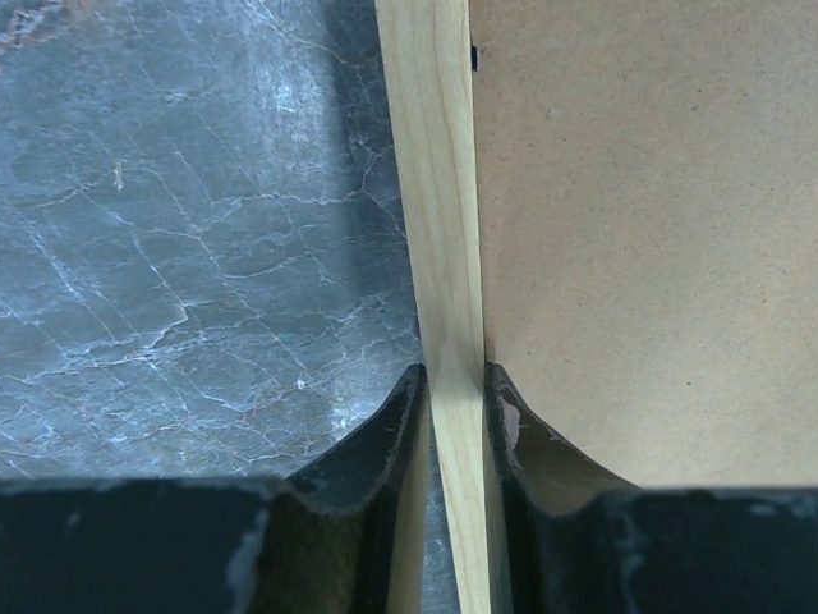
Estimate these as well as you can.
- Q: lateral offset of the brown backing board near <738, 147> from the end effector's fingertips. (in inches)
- I'd say 2.5in right.
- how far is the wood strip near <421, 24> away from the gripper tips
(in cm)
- Looks like 8.6cm.
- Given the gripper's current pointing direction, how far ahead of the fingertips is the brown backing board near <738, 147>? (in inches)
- Approximately 1.0in.
